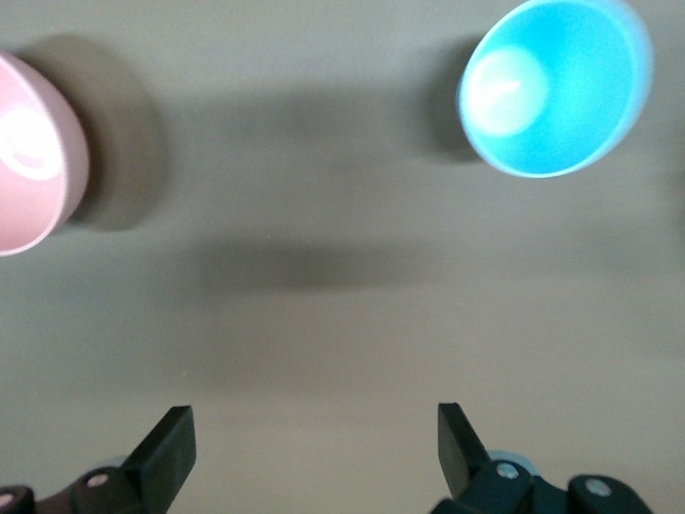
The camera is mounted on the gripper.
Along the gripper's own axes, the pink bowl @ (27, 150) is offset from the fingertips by 8.7 in to the left, 4.8 in up and 6.1 in forward.
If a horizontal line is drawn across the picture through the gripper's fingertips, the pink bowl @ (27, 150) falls above it.
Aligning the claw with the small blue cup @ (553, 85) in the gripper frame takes 5.3 in to the right and 6.0 in up.
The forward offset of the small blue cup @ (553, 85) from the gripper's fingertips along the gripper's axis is 3.7 in.
